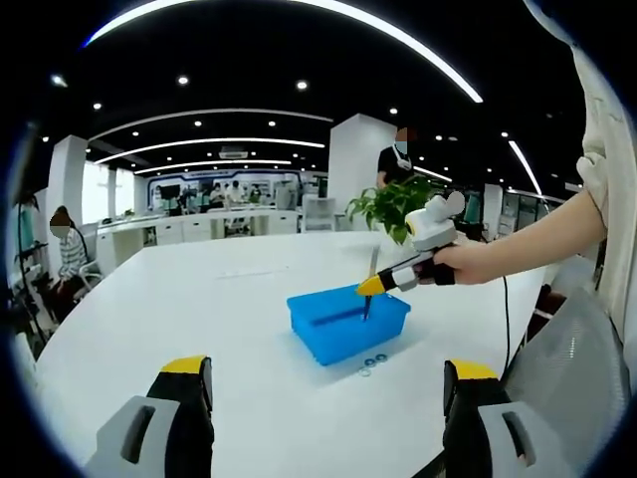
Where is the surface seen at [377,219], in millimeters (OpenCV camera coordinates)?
(183, -158, 794)

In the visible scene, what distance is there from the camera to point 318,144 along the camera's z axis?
4.843 m

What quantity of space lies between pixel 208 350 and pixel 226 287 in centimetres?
23.5

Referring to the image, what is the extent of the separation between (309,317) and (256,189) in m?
5.419

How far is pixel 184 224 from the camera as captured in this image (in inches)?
84.04

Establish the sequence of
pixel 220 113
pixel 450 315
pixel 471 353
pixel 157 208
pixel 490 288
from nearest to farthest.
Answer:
pixel 471 353
pixel 450 315
pixel 490 288
pixel 220 113
pixel 157 208

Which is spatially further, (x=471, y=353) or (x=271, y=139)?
(x=271, y=139)

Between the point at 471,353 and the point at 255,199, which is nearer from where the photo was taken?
the point at 471,353

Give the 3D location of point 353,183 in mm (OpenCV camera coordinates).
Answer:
(380, -1258, 3277)

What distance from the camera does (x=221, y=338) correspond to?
0.287 meters

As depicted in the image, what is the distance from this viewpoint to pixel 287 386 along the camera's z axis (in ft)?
0.704

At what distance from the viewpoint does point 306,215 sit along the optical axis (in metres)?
3.032

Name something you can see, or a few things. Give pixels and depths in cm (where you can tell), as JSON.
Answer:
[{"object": "container", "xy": [338, 324], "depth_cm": 35.2}, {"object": "standing person", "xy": [396, 159]}, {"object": "potted plant", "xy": [393, 204], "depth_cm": 72.4}]

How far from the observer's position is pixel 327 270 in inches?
24.71

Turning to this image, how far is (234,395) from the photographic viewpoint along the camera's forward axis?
0.611ft

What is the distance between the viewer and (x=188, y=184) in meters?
4.425

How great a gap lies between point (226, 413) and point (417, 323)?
1.127 ft

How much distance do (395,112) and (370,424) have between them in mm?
3992
